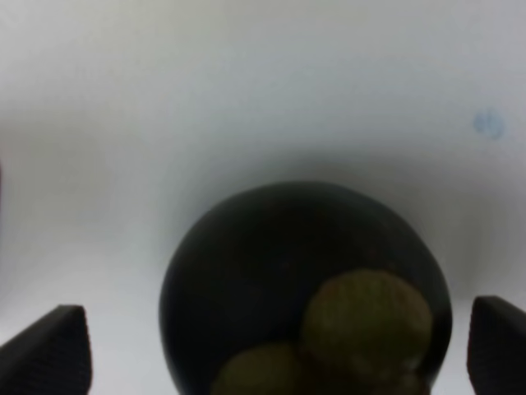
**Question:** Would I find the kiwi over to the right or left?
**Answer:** right

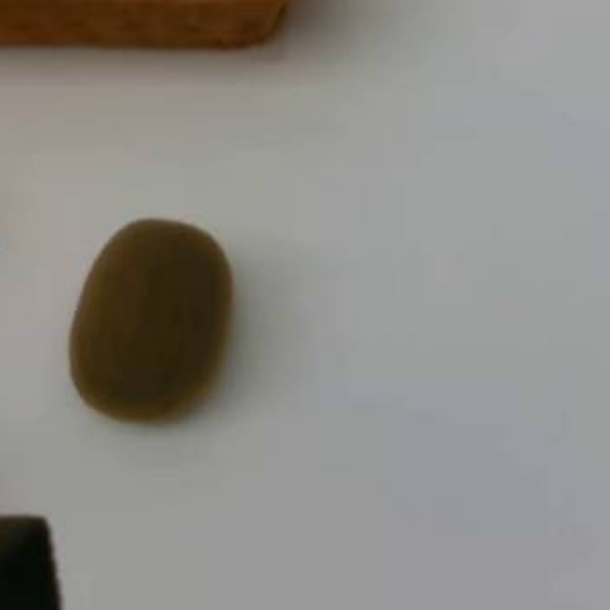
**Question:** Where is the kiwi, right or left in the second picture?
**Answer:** left

